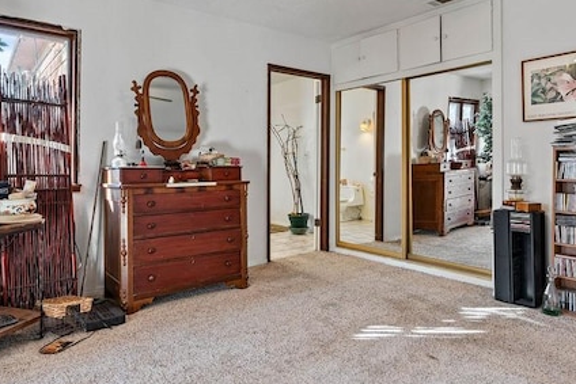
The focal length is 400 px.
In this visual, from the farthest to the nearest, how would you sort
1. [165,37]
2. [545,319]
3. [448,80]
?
[448,80]
[165,37]
[545,319]

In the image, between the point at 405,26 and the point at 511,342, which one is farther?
the point at 405,26

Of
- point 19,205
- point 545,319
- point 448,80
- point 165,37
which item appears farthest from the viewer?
point 448,80

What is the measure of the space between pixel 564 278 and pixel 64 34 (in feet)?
14.4

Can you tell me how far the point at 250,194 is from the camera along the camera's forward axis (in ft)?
14.4

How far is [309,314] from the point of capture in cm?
302

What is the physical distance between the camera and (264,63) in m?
4.41

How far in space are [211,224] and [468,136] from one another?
9.41 feet

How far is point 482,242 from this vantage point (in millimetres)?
4323

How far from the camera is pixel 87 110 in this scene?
3243 millimetres

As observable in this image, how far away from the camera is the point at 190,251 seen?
3282 millimetres

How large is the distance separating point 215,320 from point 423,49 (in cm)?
330

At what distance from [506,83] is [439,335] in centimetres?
228

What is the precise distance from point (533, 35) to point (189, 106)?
120 inches

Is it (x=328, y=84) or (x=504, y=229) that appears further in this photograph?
(x=328, y=84)

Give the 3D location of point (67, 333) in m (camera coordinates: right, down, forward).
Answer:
(-1.45, 0.92, 2.61)

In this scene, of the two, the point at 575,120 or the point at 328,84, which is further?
the point at 328,84

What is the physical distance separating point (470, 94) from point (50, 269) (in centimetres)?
419

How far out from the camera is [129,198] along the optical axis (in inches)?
115

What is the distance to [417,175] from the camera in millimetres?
4549

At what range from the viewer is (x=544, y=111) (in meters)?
3.40

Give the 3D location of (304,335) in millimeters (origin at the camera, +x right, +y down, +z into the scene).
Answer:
(98, 905, 2639)

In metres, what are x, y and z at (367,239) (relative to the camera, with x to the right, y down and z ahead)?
(0.97, 0.57, 5.14)
